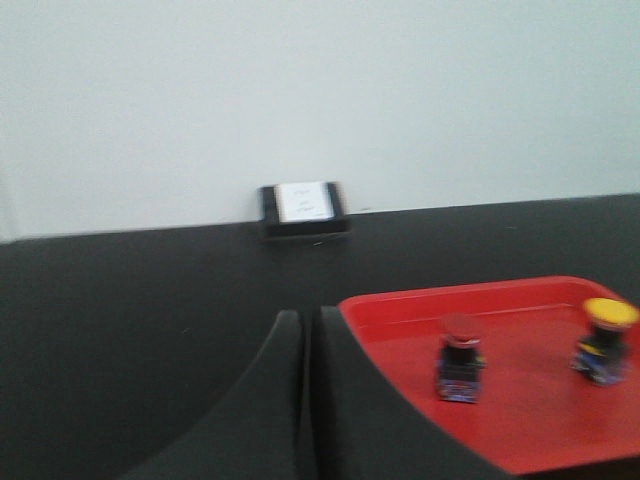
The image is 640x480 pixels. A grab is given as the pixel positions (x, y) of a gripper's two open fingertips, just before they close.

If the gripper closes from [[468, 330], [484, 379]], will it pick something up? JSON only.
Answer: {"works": true}

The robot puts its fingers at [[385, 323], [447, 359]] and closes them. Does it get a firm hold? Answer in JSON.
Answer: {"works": false, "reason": "finger_hits_object"}

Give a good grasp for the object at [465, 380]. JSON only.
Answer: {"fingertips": [[423, 335], [499, 370]]}

